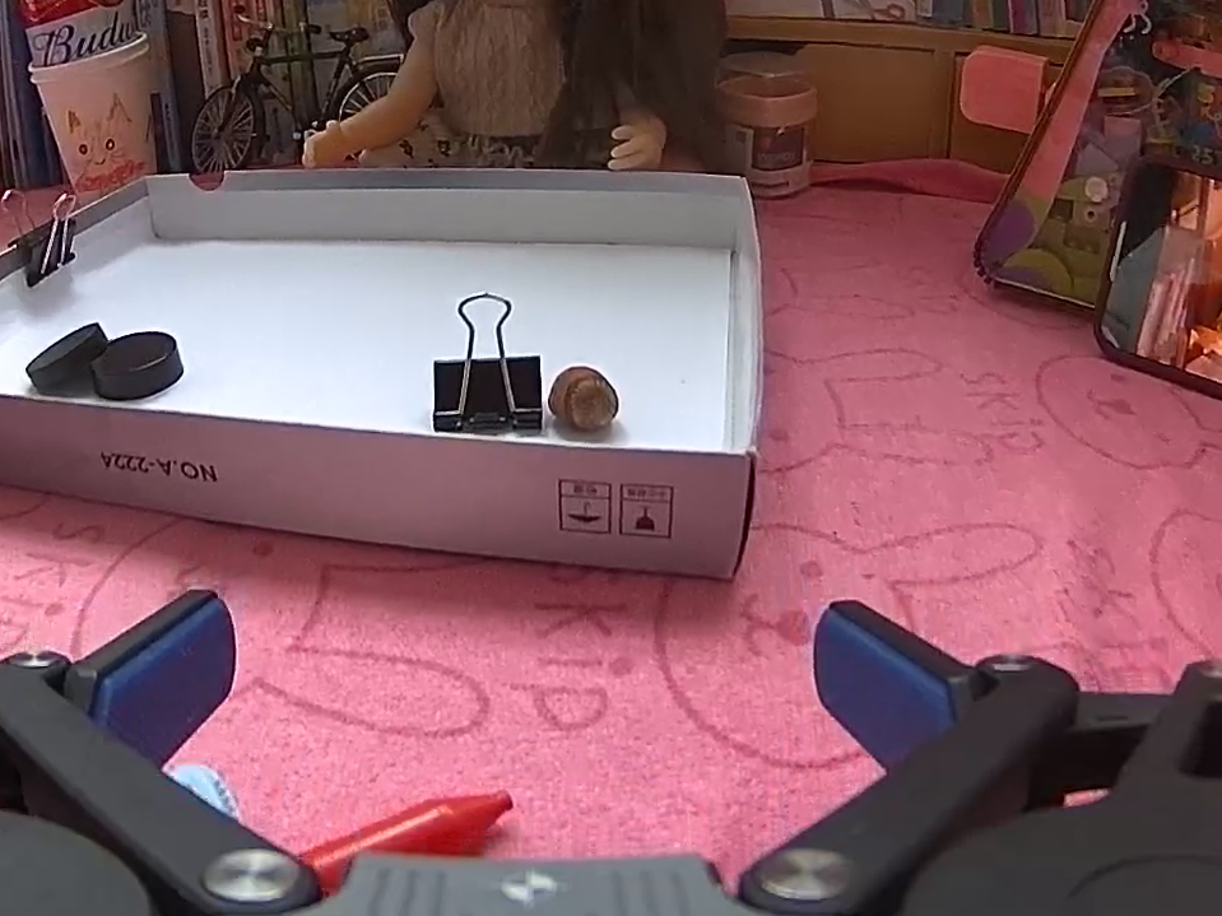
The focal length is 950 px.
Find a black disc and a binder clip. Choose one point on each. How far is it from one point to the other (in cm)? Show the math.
Black disc: at (136, 364), depth ≈ 31.4 cm
Binder clip: at (483, 394), depth ≈ 29.5 cm
Gap in the image plane ≈ 12.4 cm
Depth gap = 31.4 − 29.5 = 1.9 cm
Straight-line distance = √(gap in the image plane² + depth gap²) = √(12.4² + 1.9²) = 12.5 cm
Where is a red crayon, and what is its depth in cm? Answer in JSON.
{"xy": [455, 824], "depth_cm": 15.6}
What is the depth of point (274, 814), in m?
0.167
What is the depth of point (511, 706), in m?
0.193
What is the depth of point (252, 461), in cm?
23.7
